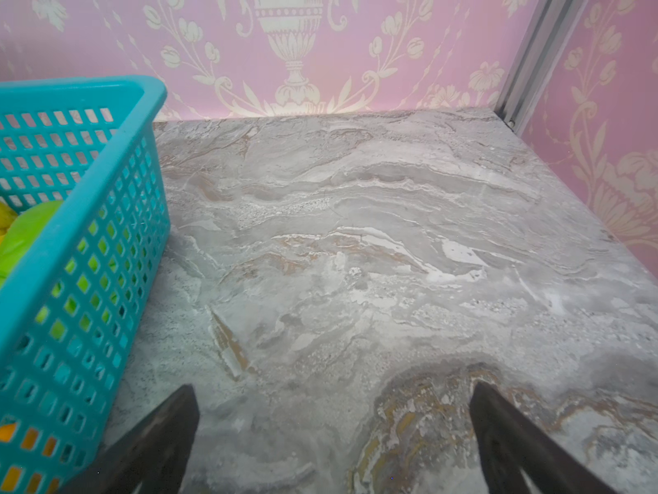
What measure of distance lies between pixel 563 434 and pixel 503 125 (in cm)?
33.7

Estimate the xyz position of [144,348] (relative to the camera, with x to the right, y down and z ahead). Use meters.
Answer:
(-0.119, 0.061, 0.181)

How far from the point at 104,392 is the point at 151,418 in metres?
0.101

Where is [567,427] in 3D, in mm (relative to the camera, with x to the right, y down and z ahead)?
(130, 92, 152)

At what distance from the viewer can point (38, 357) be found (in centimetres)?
10.5

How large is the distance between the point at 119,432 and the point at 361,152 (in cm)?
30.2

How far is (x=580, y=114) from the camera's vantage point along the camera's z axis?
1.080 feet

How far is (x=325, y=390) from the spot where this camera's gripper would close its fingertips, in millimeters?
76

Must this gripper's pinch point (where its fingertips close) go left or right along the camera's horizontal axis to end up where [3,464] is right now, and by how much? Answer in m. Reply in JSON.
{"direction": "left", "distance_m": 0.105}

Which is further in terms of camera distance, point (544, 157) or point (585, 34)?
point (544, 157)

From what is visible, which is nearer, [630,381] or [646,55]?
[630,381]

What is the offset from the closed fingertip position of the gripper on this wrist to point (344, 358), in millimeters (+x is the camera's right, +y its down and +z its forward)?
(10, 17, 81)

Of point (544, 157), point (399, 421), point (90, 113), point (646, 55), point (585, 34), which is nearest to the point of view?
point (399, 421)

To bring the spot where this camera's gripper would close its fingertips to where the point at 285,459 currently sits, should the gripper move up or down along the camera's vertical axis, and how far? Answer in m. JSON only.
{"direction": "down", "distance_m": 0.054}

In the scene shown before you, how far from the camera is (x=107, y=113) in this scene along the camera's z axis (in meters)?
0.203

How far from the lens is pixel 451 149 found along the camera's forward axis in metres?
0.326

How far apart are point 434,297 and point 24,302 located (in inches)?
8.16

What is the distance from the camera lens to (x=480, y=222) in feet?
0.821

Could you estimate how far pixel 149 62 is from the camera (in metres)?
0.357

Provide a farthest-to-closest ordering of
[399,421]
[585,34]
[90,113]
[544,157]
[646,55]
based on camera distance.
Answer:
[544,157] > [585,34] > [646,55] > [90,113] > [399,421]

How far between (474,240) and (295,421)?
0.190 metres

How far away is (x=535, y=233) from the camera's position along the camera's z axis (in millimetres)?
240

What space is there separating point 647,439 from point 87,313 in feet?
0.949

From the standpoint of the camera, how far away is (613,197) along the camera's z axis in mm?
297

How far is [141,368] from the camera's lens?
17.4 centimetres

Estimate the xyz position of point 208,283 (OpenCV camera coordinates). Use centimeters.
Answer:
(-9.1, 2.5, 21.1)

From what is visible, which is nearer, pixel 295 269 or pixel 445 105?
pixel 295 269
